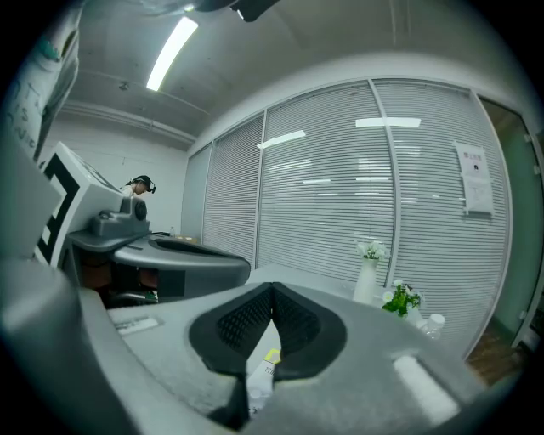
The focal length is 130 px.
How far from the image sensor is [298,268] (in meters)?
0.994

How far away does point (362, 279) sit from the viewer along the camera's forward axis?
48.5 cm

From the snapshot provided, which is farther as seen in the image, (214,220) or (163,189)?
(163,189)

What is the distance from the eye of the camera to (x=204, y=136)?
2192 millimetres

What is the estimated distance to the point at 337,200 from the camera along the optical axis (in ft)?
2.834

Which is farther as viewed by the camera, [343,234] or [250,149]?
[250,149]

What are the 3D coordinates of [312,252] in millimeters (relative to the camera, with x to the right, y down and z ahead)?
(309, 274, 944)

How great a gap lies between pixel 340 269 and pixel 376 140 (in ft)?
3.229

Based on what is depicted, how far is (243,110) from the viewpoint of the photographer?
5.049 feet

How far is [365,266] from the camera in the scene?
483 mm

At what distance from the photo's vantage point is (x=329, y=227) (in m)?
0.885

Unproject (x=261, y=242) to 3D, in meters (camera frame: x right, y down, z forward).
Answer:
(-0.107, 0.246, 1.225)

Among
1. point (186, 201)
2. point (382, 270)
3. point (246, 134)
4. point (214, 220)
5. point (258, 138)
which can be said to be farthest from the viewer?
point (186, 201)

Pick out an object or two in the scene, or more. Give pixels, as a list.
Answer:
- book (261, 369)

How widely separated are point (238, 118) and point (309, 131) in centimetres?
123.3

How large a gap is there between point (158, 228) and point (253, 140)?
2.578m

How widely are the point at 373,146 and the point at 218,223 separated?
1811 millimetres

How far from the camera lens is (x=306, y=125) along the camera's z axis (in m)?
1.019
